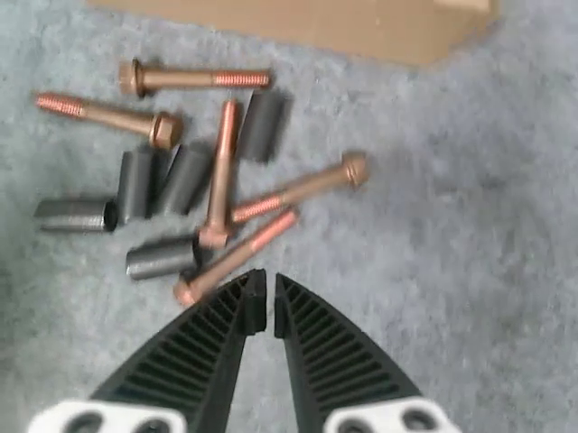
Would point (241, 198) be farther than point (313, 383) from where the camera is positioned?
Yes

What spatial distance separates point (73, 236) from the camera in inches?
8.64

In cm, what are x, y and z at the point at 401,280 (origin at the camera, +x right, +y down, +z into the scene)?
(5.8, 3.6, 22.7)

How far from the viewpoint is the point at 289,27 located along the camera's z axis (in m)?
0.19

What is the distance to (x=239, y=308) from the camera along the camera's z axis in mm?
113

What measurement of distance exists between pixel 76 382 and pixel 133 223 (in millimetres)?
92

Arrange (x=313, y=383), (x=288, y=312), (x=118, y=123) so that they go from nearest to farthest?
(x=313, y=383) → (x=288, y=312) → (x=118, y=123)

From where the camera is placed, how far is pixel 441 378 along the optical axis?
230 mm

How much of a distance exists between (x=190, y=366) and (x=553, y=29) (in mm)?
255

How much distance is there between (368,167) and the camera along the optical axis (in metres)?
0.23

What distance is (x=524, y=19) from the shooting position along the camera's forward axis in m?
0.23

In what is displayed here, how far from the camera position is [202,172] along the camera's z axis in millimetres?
209

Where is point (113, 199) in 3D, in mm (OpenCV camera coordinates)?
(-96, -9, 214)

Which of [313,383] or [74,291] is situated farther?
[74,291]

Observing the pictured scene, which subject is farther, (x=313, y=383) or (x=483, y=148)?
(x=483, y=148)

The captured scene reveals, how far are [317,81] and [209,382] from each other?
0.582ft

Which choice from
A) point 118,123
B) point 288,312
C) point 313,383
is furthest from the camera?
point 118,123

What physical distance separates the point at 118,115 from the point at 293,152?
9.2 cm

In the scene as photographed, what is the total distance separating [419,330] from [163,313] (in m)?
0.14

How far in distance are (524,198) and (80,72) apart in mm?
251

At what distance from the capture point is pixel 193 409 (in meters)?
0.08

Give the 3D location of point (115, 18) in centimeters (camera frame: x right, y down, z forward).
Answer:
(-9.7, -10.6, 21.7)

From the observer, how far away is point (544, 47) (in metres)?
0.23
